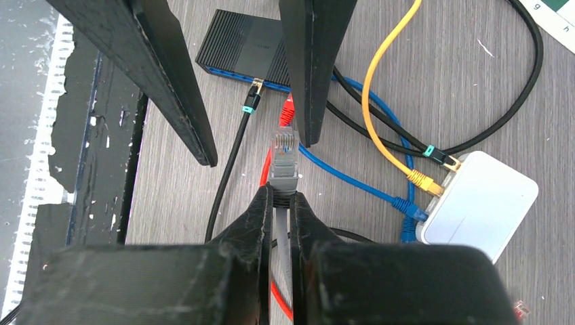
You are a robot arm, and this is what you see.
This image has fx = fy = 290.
Tell me which of the point at (445, 135) and the point at (57, 104) sits nearer to the lens.
=> point at (445, 135)
Find out if the point at (439, 85) is farther than 60 cm from the camera
Write 1 for yes and 0 for no.
=> 0
What's the length of the vector from the point at (446, 279) to the point at (464, 13) in cm? Just the number.
=> 37.8
i need the depth for the point at (446, 279)
[cm] Just the number.
=> 3.2
Give the depth of the point at (339, 222) relative to the camera. [cm] Just the number.
=> 30.8
If I'm looking through this camera, how far away is the point at (464, 13) in cm? Just the number.
=> 31.7
At what distance from the camera does the point at (340, 189) appear in cm? Just the number.
=> 31.2
what is distance between the point at (445, 135) and the point at (57, 104)
[cm] Just the number.
=> 45.4
